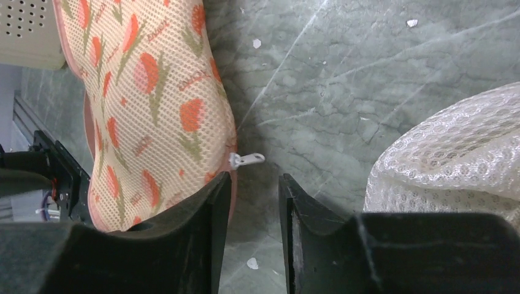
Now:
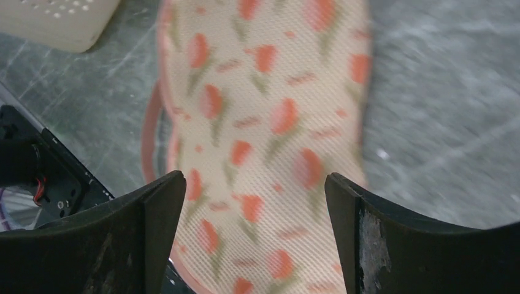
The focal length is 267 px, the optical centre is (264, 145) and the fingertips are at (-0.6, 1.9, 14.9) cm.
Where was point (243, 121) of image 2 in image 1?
[110, 55]
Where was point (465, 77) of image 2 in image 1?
out of view
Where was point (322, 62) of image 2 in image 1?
out of view
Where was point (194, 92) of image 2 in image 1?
[86, 49]
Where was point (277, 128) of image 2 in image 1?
[125, 46]
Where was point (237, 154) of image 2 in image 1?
[105, 86]
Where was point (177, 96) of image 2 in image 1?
[78, 59]
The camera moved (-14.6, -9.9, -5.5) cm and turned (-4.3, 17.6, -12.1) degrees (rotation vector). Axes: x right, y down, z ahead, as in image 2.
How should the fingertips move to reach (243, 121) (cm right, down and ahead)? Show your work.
Match in image 1: (110, 55)
Lens distortion: small
With the camera's turn undone = (110, 55) rotated by (4.3, -17.6, 12.1) degrees = (-2, -47)
Shift in x = -2 - 243 = -245 px
Pixels from centre = -2 - 264 = -266 px
Depth = (focal length · move right - pixels from centre · move ahead) / shift = (267 · (-14.6) - (-266) · (-5.5)) / (-245) = (-3898.2 - 1463) / (-245) = -5361.2 / (-245) = 21.9 cm
Right of the camera = (x - centre x) · depth / focal length = (243 - 264) · 21.9 / 267 = -1.7 cm
Down from the camera = (y - centre y) · depth / focal length = (121 - 145) · 21.9 / 267 = -2.0 cm
From the fingertips = (right, down, depth) - fingertips = (-1.7, -2.0, 21.9) - (-0.6, 1.9, 14.9) = (-1.1, -3.9, 7.0) cm
Is that point where the fingertips would close? no
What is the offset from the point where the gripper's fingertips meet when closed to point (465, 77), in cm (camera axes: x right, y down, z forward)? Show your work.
Match in image 1: out of view, so can't triangulate
Estimated depth ≈ 20.9 cm
Right of the camera ≈ 15.9 cm
Down from the camera ≈ -5.4 cm
From the fingertips = (right, down, depth) - fingertips = (15.9, -5.4, 20.9) - (-0.6, 1.9, 14.9) = (16.5, -7.3, 6.0) cm
Is that point where the fingertips would close? no
